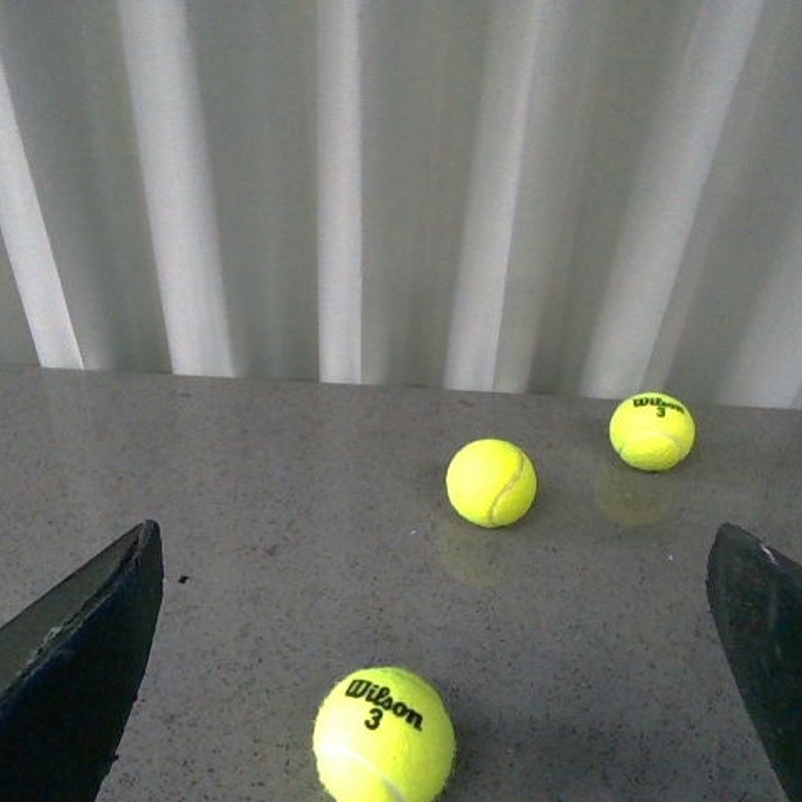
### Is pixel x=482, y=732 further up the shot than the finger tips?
No

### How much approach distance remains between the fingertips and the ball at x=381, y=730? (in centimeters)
Around 11.0 cm

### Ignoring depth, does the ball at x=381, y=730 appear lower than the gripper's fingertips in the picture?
Yes

